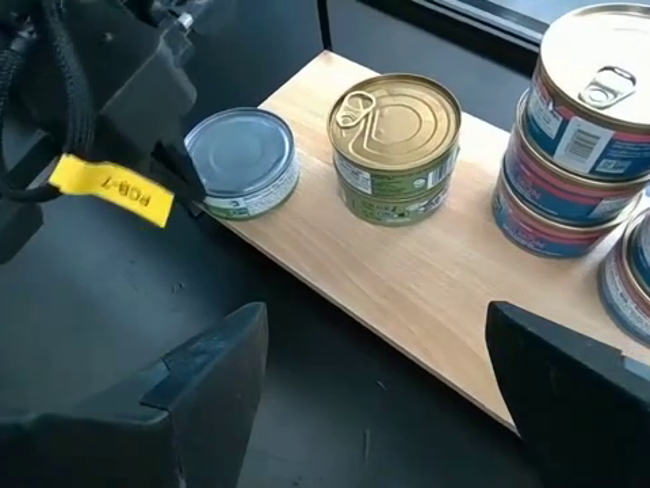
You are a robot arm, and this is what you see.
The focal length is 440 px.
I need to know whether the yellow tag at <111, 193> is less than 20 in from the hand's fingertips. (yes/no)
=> yes
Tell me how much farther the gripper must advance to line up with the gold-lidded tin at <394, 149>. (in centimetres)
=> Still 17.8 cm.
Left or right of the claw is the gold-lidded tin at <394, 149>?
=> Going by the photo, right.
